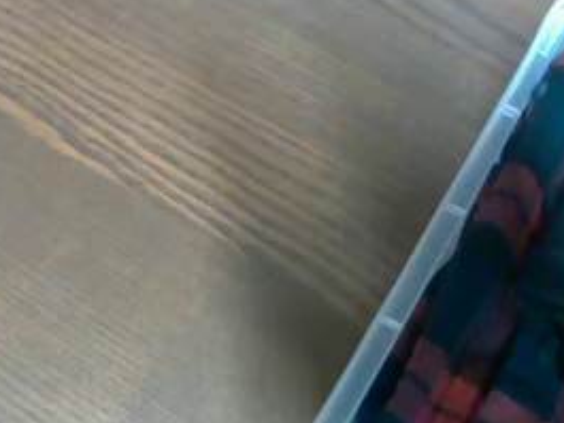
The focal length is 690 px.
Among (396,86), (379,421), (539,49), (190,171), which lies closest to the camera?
(379,421)

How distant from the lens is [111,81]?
1.365 feet

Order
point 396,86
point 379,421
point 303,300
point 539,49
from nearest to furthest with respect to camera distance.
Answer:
point 379,421, point 539,49, point 303,300, point 396,86

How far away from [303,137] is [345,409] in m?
0.224

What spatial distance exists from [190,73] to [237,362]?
17.9cm

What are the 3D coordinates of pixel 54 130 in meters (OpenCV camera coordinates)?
(-0.130, -0.045, 0.399)

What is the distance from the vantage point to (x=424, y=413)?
230 millimetres

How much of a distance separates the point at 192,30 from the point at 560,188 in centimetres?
26.4

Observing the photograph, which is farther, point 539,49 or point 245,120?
point 245,120

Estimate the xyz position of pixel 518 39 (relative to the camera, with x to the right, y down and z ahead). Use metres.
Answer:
(0.153, -0.111, 0.457)

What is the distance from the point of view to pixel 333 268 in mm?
380

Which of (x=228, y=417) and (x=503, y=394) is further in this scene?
(x=228, y=417)

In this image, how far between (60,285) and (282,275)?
117 millimetres

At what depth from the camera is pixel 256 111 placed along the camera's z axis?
0.417 meters

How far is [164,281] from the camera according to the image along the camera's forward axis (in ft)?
1.208

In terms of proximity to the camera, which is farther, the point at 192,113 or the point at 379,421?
the point at 192,113

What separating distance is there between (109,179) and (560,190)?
242 mm

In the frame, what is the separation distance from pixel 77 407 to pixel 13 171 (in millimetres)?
138

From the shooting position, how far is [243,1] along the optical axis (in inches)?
17.74

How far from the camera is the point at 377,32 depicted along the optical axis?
1.475 feet

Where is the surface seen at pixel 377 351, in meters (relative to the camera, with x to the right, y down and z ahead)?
(0.032, 0.047, 0.226)

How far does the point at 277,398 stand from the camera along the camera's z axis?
13.71 inches

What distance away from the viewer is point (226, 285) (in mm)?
370
